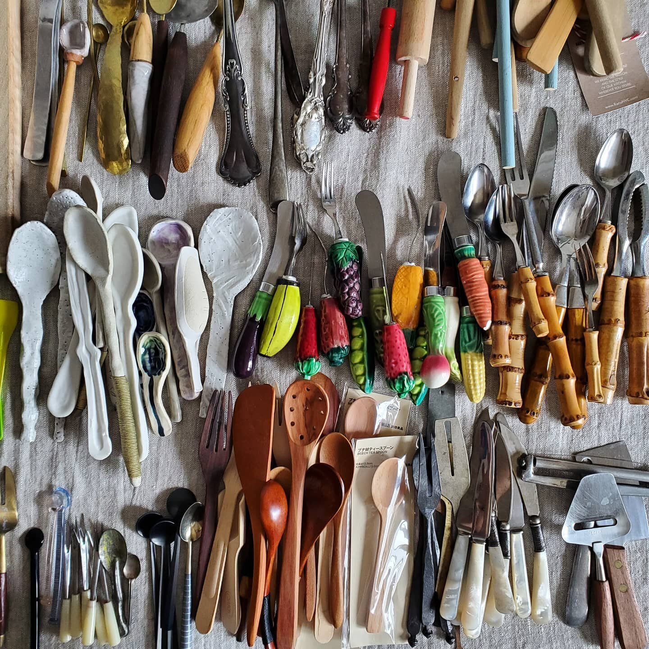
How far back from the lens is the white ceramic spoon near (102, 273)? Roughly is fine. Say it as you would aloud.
Five hundred sixty-six millimetres
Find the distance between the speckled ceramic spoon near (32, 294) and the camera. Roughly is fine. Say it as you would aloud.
Five hundred eighty-three millimetres
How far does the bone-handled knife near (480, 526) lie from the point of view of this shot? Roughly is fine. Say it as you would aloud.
Five hundred sixty-six millimetres
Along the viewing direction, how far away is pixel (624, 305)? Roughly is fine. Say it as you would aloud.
Five hundred eighty-six millimetres
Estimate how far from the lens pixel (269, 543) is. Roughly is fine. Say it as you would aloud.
Five hundred fifty-five millimetres
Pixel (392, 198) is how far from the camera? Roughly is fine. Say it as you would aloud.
Six hundred two millimetres
